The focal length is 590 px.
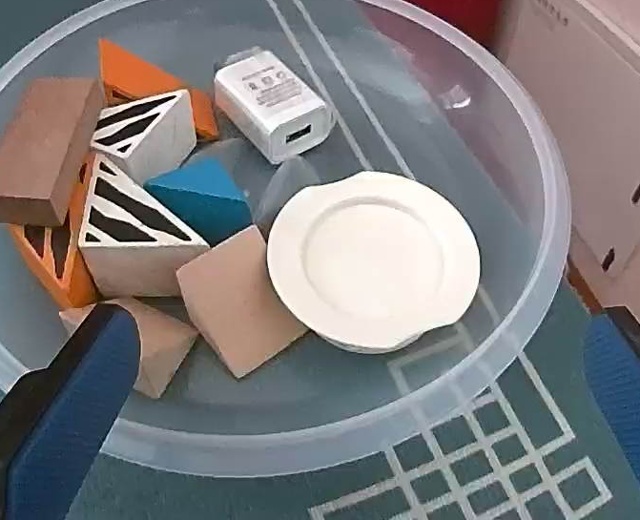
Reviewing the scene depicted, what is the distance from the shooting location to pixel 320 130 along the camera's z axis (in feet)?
0.776

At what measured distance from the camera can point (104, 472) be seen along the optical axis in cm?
16.3

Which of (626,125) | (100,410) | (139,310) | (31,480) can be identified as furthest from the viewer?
(626,125)

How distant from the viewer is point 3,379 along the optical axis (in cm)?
14.2

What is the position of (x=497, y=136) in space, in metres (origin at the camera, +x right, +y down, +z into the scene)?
(0.072, -0.049, 0.227)

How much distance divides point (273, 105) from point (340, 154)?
0.038m

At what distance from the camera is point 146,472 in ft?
0.540

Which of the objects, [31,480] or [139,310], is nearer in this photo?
[31,480]

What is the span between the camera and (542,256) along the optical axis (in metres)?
0.173

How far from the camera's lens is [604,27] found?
728mm

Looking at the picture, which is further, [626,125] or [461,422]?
[626,125]

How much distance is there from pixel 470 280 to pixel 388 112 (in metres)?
0.107

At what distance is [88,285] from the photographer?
0.597 feet

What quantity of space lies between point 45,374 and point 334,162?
170 mm

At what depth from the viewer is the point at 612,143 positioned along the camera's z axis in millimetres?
790

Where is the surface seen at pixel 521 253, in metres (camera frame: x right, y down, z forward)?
(0.066, -0.001, 0.188)

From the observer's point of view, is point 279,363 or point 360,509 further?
point 279,363

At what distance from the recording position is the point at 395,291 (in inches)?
7.11

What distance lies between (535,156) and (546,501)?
0.399 feet

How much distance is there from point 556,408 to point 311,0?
0.209 meters

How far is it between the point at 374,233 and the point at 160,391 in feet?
0.281

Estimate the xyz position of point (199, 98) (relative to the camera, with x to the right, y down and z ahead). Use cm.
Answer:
(-5.3, -6.9, 24.6)

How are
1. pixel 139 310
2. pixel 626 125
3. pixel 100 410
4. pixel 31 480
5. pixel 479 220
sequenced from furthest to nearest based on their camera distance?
1. pixel 626 125
2. pixel 479 220
3. pixel 139 310
4. pixel 100 410
5. pixel 31 480
